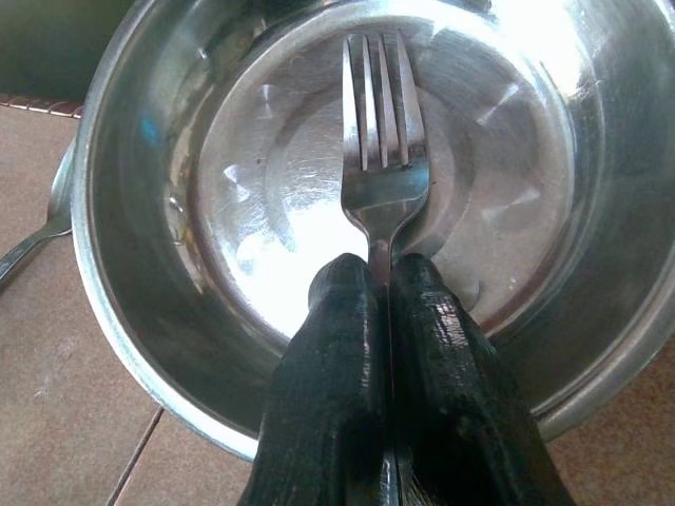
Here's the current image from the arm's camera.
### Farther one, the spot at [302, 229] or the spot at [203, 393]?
The spot at [302, 229].

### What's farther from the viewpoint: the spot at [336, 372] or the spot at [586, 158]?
The spot at [586, 158].

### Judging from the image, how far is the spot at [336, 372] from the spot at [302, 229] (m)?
0.078 metres.

